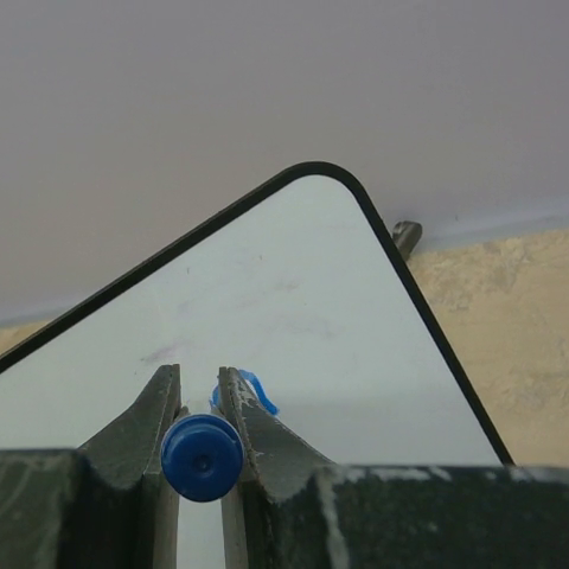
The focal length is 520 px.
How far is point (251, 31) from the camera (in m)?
0.439
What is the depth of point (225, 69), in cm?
46.6
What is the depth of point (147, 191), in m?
0.577
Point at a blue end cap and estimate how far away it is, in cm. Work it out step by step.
Pixel: (200, 447)
Edge pixels: (202, 415), (202, 502)
Size in pixels = 502 - 415 = 87 px
Actual size: about 1.4 cm
Distance = focal length * actual size / size in pixels = 520 * 1.4 / 87 = 8.4 cm
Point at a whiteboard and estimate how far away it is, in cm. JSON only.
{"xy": [281, 296], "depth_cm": 21.6}
